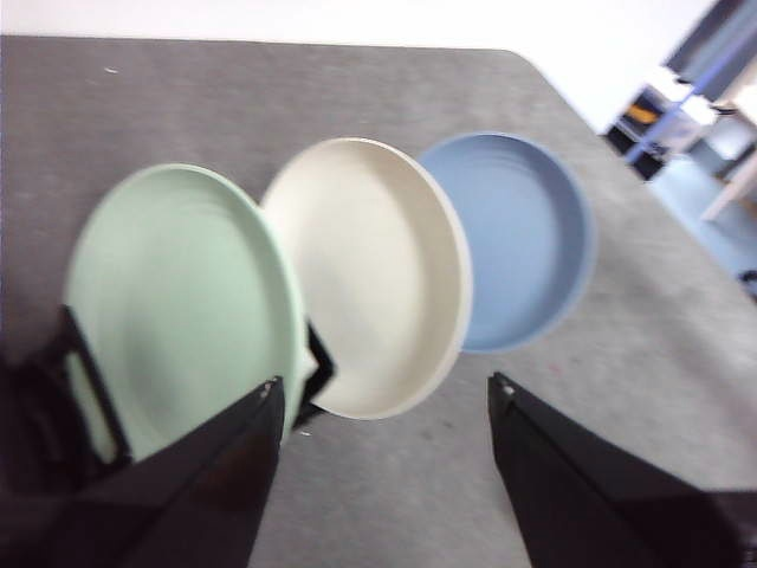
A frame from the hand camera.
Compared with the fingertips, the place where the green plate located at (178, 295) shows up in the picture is higher.
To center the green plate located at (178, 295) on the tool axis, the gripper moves 5.3 in to the left and 2.3 in down.
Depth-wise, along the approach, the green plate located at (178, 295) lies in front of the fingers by 8.3 in.
